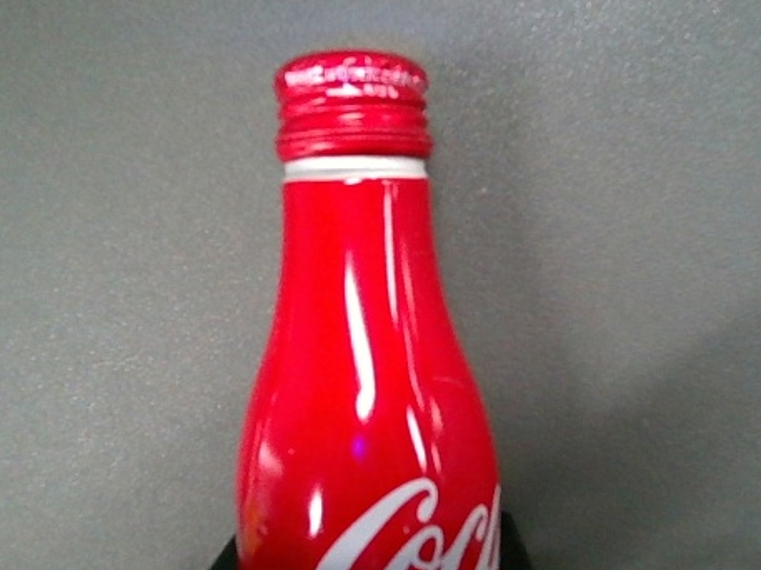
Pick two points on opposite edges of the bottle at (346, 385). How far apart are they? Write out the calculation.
Real size: about 3.9 cm
Endpoints: (255, 385), (475, 385)
Size in pixels = 475 - 255 = 220 px
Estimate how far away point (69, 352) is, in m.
0.16
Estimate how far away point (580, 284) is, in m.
0.14
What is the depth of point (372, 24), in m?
0.14
